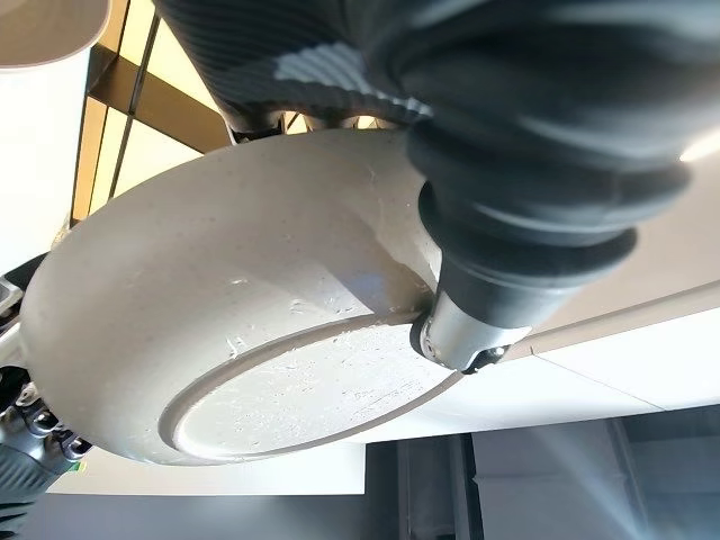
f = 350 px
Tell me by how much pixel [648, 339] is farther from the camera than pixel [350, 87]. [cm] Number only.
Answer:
48.4
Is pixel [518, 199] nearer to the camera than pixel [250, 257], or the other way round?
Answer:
pixel [518, 199]
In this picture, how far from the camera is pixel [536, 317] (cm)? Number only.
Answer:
7.9
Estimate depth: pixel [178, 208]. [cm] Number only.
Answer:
9.2
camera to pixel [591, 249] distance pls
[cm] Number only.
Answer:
6.2
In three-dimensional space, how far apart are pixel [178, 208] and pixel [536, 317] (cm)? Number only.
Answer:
9.2
